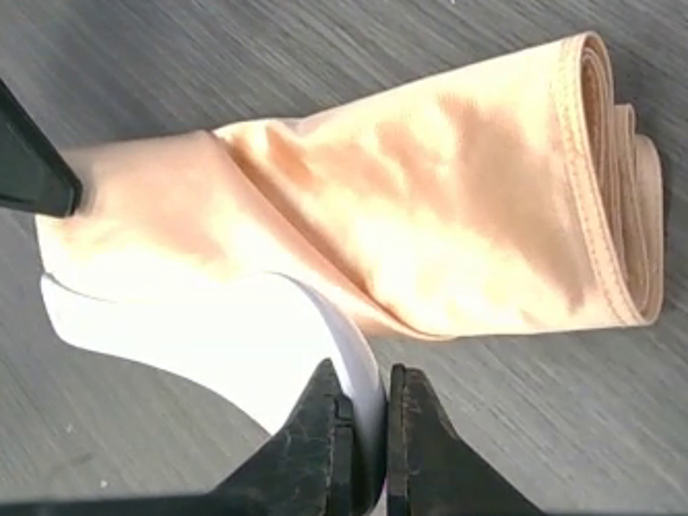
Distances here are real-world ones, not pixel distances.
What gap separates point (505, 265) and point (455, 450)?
0.156 m

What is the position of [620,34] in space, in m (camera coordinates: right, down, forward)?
(0.088, -0.071, 0.253)

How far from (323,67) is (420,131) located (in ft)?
0.236

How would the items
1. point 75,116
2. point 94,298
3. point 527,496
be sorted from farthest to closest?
1. point 75,116
2. point 94,298
3. point 527,496

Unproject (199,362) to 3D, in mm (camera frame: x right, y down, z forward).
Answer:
(-30, 22, 173)

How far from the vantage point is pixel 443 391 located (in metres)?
0.283

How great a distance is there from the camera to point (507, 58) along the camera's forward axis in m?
0.243

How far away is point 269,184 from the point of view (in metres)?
0.305

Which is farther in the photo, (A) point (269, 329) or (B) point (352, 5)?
(B) point (352, 5)

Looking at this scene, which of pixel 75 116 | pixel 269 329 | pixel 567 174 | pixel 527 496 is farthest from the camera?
pixel 75 116

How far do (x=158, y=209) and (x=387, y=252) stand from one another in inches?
4.01

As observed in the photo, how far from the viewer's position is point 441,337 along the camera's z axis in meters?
0.277

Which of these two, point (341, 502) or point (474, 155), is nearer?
point (341, 502)

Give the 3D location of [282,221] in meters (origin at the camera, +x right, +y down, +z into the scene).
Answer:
(-0.022, -0.013, 0.298)

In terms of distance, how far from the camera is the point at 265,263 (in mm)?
301

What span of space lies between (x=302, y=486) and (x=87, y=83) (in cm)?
35.0

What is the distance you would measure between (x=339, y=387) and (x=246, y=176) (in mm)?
193

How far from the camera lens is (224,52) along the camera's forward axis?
0.349 meters

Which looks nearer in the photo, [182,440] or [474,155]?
[474,155]

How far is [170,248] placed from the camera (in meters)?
0.321

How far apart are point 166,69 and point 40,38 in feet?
0.310

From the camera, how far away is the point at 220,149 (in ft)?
1.040

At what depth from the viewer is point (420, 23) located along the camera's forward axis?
29.5 cm
